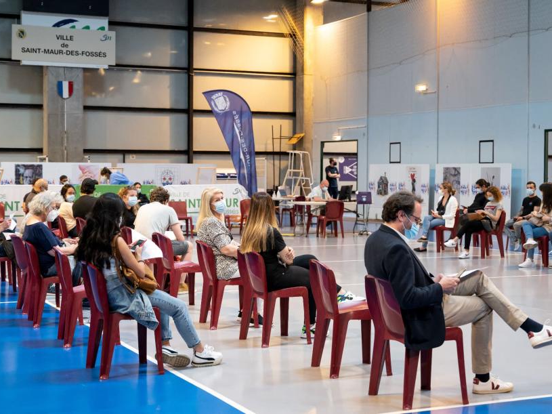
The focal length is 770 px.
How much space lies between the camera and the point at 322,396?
14.4 ft

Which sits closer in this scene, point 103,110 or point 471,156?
point 471,156

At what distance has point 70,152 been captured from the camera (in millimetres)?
20828

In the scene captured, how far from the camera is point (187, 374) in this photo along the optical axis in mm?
4896

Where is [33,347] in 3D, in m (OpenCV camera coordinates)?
(-1.79, 1.04, 5.68)

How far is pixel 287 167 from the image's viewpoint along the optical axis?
24420 mm

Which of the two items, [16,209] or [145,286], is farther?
[16,209]

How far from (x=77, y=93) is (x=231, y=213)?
674 cm

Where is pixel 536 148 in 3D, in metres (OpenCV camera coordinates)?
(5.28, -1.18, 15.58)

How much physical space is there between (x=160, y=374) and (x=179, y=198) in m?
11.6

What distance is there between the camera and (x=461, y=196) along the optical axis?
1709 centimetres

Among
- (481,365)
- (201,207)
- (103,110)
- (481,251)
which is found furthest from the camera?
(103,110)

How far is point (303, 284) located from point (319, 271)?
34.5 inches

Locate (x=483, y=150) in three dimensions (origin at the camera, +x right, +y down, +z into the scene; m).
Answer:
(4.57, -1.25, 16.88)

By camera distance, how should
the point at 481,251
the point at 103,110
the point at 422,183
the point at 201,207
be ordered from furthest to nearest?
the point at 103,110
the point at 422,183
the point at 481,251
the point at 201,207

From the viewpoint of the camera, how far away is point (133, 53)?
73.3 ft

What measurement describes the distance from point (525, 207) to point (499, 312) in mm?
8862

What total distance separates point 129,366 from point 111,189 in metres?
10.0

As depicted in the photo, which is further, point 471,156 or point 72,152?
point 72,152

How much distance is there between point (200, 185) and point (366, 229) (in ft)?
12.5

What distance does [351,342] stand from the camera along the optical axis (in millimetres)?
5827

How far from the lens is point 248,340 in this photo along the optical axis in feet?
19.5

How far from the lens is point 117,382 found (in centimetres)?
468
